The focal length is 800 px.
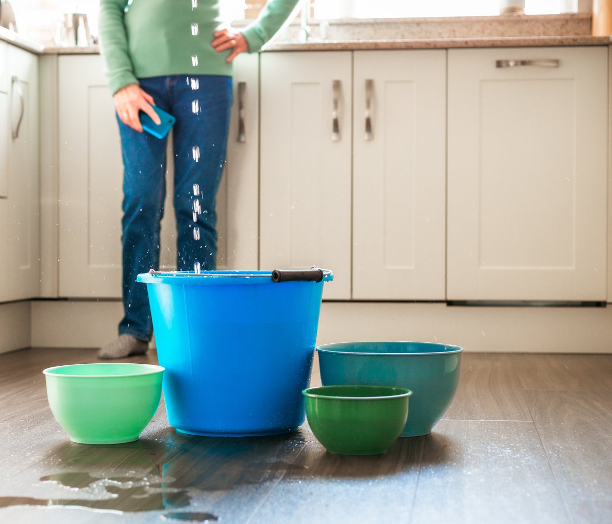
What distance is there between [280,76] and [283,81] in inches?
0.7

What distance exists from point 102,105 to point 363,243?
2.91ft

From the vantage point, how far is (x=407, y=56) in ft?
7.60

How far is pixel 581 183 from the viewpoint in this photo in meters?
2.27

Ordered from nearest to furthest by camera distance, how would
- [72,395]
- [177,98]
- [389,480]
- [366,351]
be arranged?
[389,480]
[72,395]
[366,351]
[177,98]

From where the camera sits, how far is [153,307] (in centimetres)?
130

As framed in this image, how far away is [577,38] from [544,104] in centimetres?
20

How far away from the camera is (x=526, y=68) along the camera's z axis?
89.9 inches

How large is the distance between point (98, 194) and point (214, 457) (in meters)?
1.46

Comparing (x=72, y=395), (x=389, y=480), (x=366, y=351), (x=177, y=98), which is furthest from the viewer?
(x=177, y=98)

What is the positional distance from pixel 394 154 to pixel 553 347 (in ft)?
2.38

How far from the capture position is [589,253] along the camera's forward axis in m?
2.28

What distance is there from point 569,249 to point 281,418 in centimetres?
131

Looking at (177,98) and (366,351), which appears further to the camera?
(177,98)

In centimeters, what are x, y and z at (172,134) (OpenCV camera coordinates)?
(-38, -36, 227)

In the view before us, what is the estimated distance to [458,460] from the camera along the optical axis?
3.64 ft

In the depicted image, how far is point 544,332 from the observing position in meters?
2.33

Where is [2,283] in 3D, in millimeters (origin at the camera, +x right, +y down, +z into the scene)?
(-840, 59, 2223)

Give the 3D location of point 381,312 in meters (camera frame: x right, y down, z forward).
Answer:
(0.22, 0.15, 2.36)

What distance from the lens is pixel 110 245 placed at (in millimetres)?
2412

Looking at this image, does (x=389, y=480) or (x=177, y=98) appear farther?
(x=177, y=98)

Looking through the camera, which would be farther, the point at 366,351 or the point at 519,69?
the point at 519,69

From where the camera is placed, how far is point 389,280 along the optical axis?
91.4 inches
